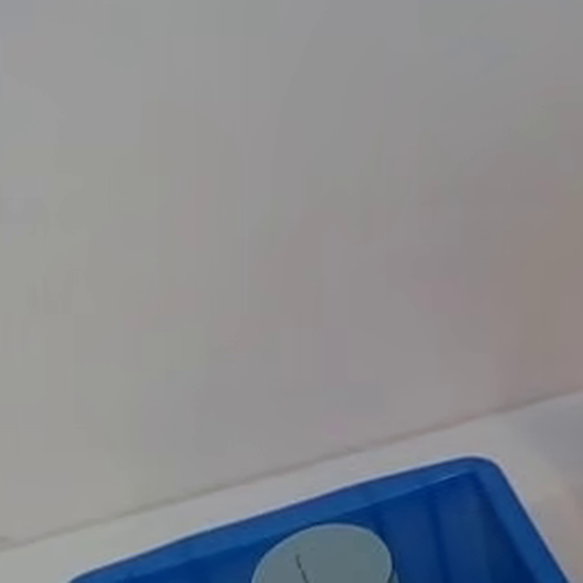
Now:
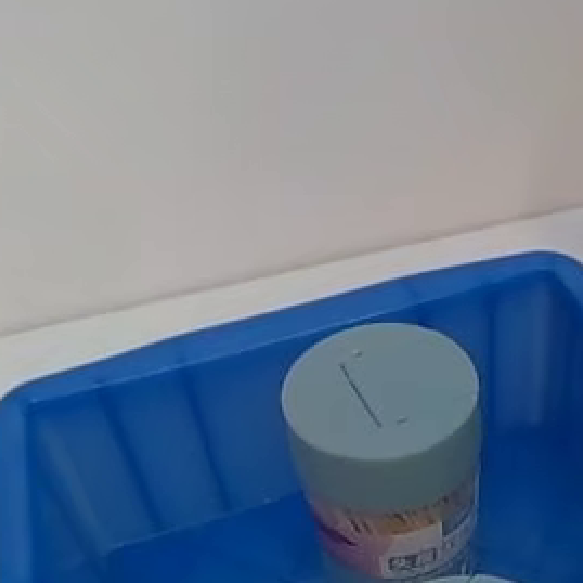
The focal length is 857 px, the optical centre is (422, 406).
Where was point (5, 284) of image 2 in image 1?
[82, 489]
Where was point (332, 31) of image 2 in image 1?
[324, 288]
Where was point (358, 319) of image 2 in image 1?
[325, 518]
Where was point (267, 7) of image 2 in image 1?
[273, 277]
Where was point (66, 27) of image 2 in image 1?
[126, 304]
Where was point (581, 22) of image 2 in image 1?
[525, 262]
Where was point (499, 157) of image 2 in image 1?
[471, 366]
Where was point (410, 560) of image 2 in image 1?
out of view
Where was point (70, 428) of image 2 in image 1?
out of view
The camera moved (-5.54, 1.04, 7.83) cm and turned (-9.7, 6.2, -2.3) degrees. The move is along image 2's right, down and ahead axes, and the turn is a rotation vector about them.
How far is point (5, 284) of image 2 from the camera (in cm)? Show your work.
Same point in image 1: (82, 489)
Lens distortion: small
Without the rotation = (82, 489) rotated by (9.7, -6.2, 2.3) degrees = (-31, 328)
Disparity in y = 328 - 284 = 44 px
Pixels from centre = 328 - 406 = -78 px
Depth = (focal length * move down - pixels from centre * move ahead) / disparity = (857 * 1.04 - (-78) * 7.83) / 44 = (891.28 - (-610.74)) / 44 = 1502.02 / 44 = 34.1 cm
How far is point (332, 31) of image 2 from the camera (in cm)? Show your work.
Same point in image 1: (324, 288)
Lens distortion: small
Without the rotation = (324, 288) rotated by (9.7, -6.2, 2.3) degrees = (231, 125)
Disparity in x = 231 - 332 = -101 px
Pixels from centre = 231 - 422 = -191 px
Depth = (focal length * move right - pixels from centre * move ahead) / disparity = (857 * (-5.54) - (-191) * 7.83) / (-101) = (-4747.78 - (-1495.53)) / (-101) = -3252.25 / (-101) = 32.2 cm
